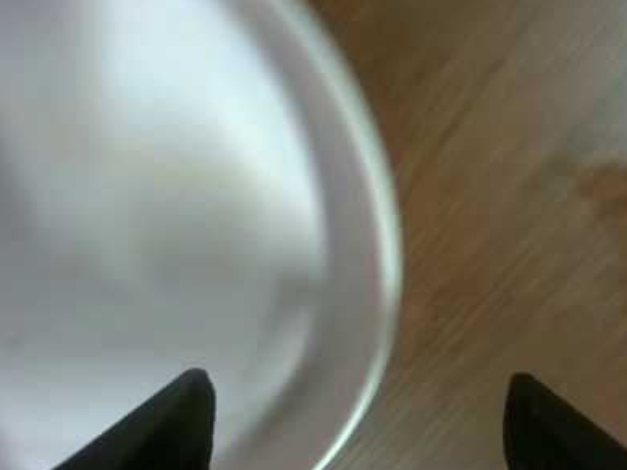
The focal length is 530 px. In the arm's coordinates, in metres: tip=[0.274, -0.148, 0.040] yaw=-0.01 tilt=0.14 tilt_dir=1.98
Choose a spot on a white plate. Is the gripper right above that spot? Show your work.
White plate: pixel (122, 210)
Going straight down, the gripper lands at: (366, 285)
Offset right in the picture ≈ -0.064 m
Offset up in the picture ≈ 0.019 m
Picture right, in the arm's axes = (cos(yaw), sin(yaw)) = (cos(-0.01), sin(-0.01)) = (1.000, -0.010)
Picture up, in the arm's axes = (-sin(yaw), cos(yaw)) = (0.010, 1.000)
Move = offset right · picture right + offset up · picture up = -0.064 · (1.000, -0.010) + 0.019 · (0.010, 1.000) = (-0.064, 0.020) m
Target = tip + move = (0.274, -0.148) + (-0.064, 0.020) = (0.210, -0.128) m
Length of the move = √((-0.064)² + 0.020²) = 0.067 m
Lined up (within 0.02 m)? 0.067 ≥ 0.02, so no
